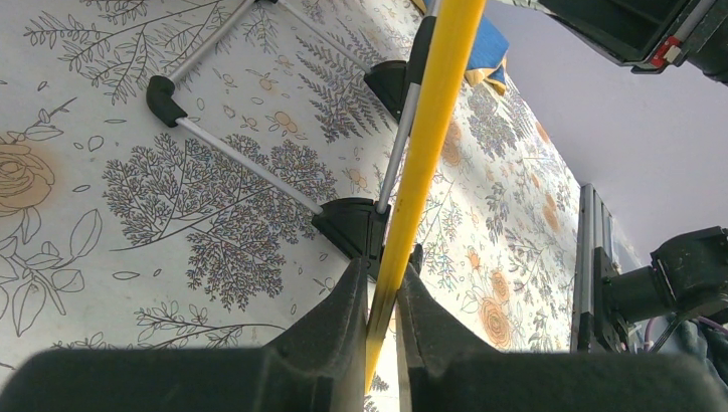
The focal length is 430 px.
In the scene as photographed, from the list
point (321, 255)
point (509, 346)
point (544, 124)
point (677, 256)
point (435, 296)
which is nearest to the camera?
point (321, 255)

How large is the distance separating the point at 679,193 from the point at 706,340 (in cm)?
25.1

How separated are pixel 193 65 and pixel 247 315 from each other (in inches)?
5.46

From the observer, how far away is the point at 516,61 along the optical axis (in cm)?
74.7

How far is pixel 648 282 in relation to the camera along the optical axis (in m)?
0.501

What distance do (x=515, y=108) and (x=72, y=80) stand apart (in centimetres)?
60.5

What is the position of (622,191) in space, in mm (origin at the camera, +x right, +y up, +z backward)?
(478, 27, -766)

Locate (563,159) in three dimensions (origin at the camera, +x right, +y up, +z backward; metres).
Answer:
(0.372, 0.087, -0.783)

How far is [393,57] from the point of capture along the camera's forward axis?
1.398 feet

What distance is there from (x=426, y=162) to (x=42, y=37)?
0.622 ft

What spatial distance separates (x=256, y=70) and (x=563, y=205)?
1.665 feet

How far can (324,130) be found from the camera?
0.296m

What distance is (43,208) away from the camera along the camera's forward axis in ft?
0.526

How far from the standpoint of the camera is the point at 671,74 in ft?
2.162

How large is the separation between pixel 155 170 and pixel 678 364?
204 millimetres

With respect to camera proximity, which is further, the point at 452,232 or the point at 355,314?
the point at 452,232

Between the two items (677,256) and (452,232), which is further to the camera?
(677,256)

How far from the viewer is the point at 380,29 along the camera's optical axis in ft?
1.423

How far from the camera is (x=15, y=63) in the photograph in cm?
17.6

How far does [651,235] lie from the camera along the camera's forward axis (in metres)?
0.780

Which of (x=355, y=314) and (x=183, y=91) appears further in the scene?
(x=183, y=91)

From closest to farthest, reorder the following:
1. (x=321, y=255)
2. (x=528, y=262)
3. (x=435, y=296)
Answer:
(x=321, y=255), (x=435, y=296), (x=528, y=262)

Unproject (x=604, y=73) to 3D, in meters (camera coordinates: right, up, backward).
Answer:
(0.402, 0.221, -0.697)
